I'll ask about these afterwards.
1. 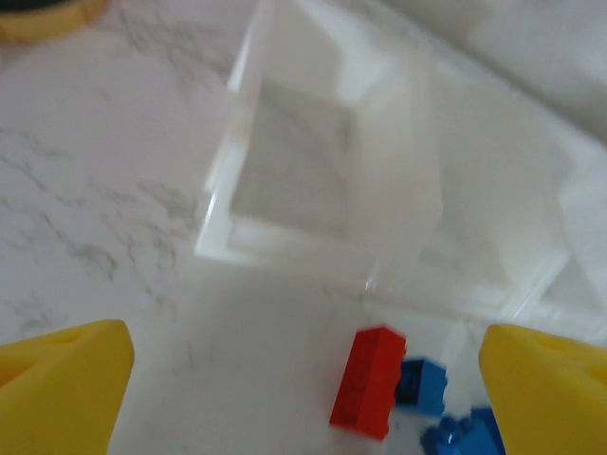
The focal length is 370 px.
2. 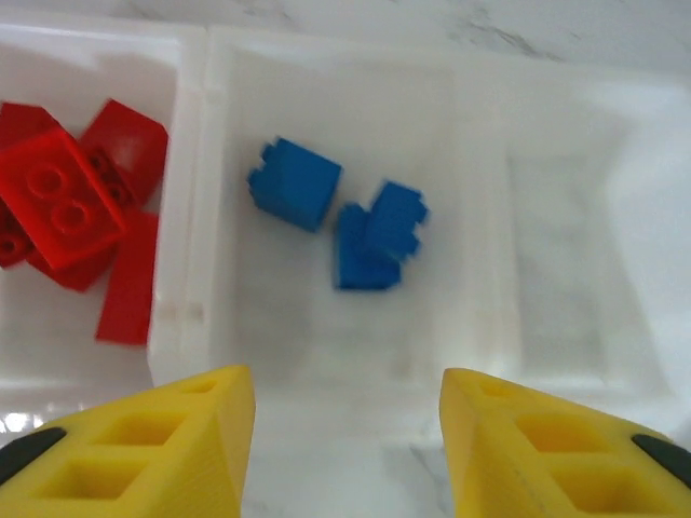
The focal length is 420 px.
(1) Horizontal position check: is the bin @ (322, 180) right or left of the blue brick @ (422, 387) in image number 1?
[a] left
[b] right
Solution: a
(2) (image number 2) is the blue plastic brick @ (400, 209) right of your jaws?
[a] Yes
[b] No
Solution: a
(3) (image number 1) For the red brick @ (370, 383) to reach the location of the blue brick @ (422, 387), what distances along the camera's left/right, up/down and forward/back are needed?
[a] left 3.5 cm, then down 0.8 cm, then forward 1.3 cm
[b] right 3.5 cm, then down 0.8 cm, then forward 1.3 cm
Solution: b
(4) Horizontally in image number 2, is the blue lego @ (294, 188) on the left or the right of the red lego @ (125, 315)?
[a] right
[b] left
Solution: a
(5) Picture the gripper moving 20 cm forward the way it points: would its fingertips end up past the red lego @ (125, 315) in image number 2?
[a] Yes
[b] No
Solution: a
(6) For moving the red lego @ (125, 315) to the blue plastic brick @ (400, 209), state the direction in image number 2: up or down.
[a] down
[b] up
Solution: b
